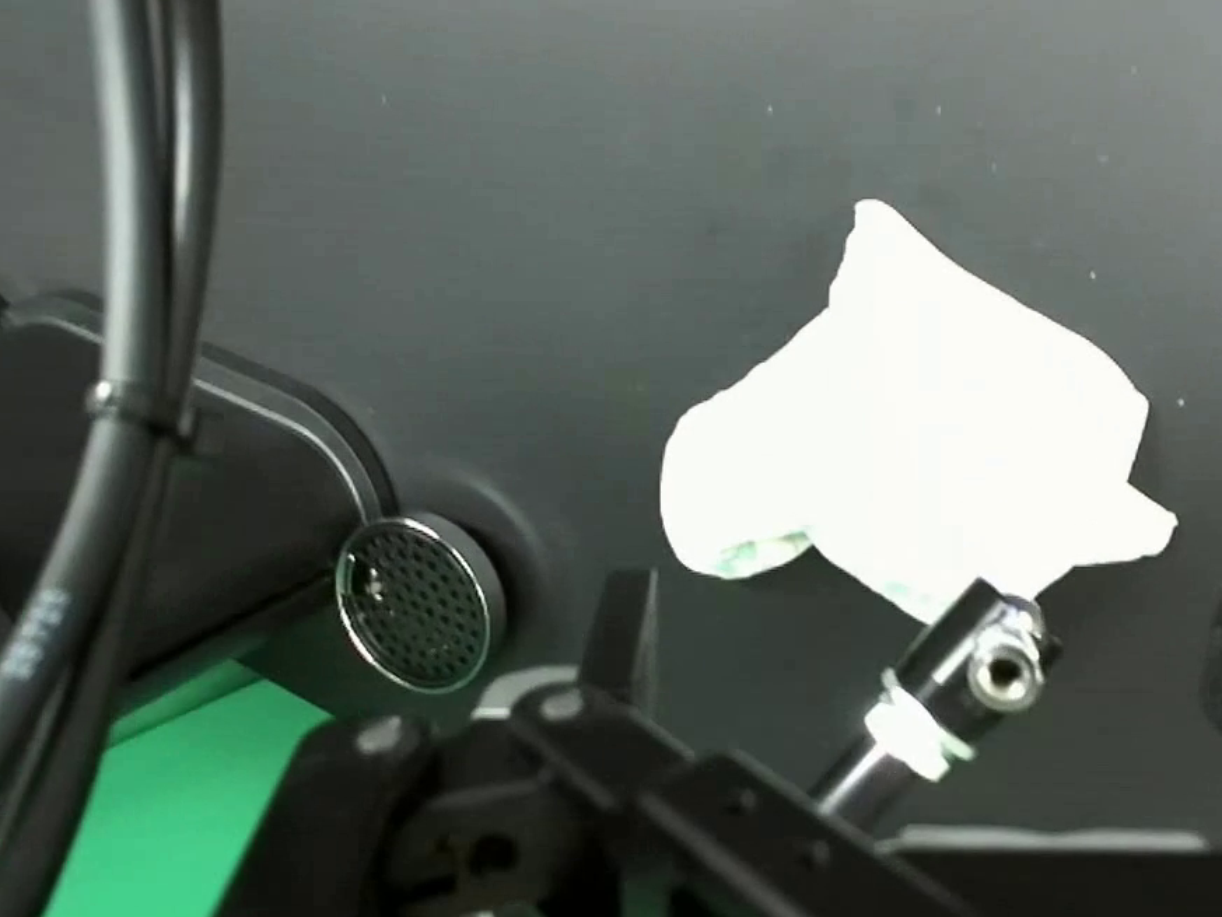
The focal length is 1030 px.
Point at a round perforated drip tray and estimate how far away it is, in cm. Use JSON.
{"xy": [419, 601], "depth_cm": 50.1}
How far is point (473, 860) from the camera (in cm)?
11.3
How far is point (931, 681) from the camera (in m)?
0.27
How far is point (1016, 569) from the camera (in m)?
0.41
